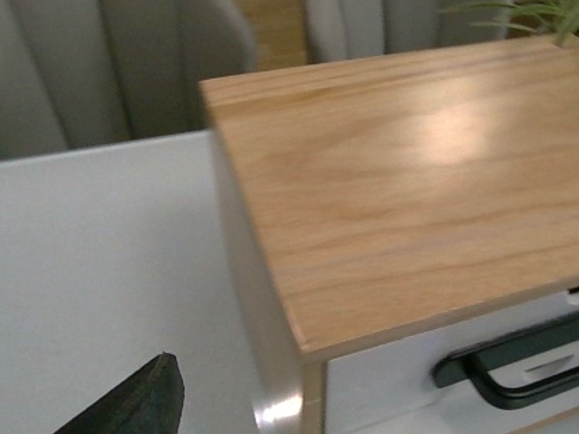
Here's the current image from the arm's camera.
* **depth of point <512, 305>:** 27.8 cm
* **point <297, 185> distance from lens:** 34.0 cm
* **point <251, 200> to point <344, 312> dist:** 9.8 cm
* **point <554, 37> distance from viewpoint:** 50.5 cm
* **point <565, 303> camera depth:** 29.7 cm
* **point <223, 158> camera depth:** 39.4 cm
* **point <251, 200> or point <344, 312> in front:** point <344, 312>
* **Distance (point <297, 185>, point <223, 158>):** 7.6 cm
